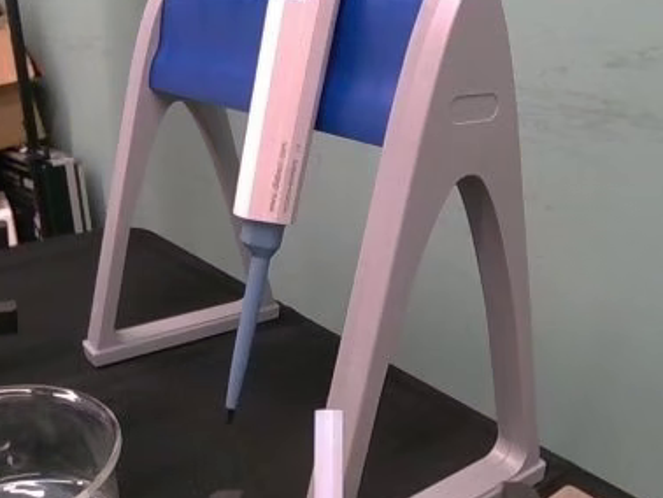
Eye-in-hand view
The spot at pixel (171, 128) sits 1339 millimetres from the camera.
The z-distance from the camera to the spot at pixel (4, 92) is 1684 millimetres.
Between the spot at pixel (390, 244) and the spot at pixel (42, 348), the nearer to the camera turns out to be the spot at pixel (390, 244).
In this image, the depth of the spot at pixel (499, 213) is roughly 312 millimetres.
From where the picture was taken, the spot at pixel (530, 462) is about 388 millimetres away.
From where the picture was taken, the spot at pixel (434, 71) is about 266 millimetres away.
